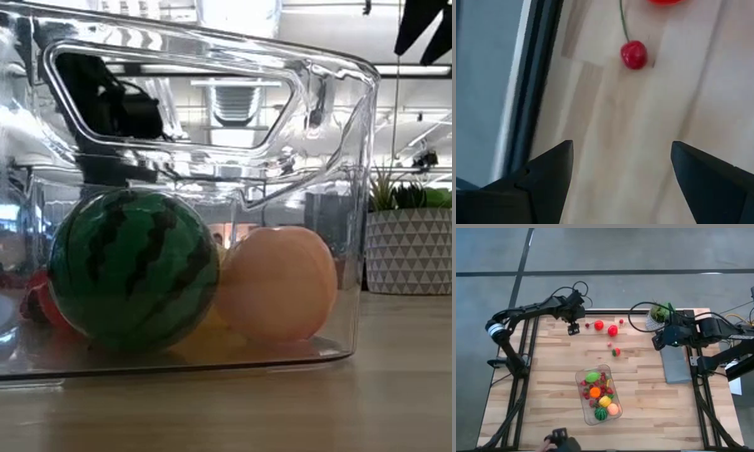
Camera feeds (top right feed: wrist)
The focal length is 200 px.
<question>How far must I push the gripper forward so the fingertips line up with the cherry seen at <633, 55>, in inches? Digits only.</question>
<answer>2.8</answer>
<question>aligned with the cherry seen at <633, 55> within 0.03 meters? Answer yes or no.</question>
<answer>No</answer>
